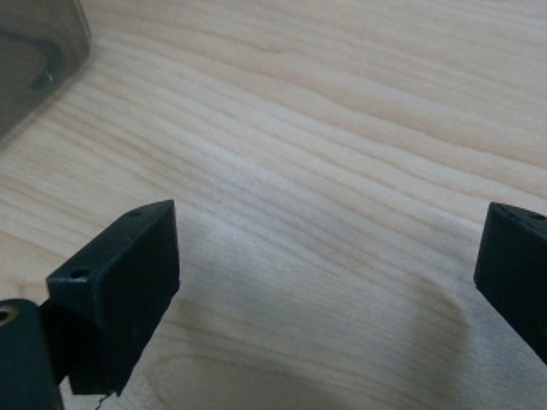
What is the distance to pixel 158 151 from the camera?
13.6cm

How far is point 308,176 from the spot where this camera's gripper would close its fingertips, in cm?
2.4

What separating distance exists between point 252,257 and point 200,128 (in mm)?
57

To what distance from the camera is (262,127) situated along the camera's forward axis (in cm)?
14.1

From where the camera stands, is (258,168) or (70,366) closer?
(70,366)

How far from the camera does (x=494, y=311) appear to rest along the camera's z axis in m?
0.103

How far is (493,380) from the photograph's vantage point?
0.094 metres

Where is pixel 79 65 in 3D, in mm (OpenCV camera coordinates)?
(-82, -59, 161)

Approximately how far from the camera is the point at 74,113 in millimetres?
147

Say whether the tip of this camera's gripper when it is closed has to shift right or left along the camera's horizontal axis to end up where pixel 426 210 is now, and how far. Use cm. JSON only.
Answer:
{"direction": "right", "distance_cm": 3.7}

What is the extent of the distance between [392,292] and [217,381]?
0.054 m

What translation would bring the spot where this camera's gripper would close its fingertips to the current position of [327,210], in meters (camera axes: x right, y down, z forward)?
(0.004, -0.004, 0.010)

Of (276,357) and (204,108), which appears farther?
(204,108)

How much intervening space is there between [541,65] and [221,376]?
181 mm

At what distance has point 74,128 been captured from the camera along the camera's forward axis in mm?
142

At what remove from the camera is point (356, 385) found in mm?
94

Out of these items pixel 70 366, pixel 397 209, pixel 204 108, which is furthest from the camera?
pixel 204 108

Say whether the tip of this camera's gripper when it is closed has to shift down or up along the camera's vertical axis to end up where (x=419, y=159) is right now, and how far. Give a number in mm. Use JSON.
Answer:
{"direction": "up", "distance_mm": 23}

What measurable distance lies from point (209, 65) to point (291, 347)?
0.394ft

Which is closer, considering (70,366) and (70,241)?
(70,366)

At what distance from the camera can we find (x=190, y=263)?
0.370 feet

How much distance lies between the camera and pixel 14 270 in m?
0.113

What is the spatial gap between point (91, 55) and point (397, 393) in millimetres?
174

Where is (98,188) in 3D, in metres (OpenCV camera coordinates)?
(-0.059, -0.005, 0.128)

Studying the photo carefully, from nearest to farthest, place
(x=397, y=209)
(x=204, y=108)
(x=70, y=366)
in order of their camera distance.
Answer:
(x=70, y=366) → (x=397, y=209) → (x=204, y=108)

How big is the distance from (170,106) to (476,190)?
0.118m

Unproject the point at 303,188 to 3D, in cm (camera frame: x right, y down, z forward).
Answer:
(1.0, -0.6, 12.6)
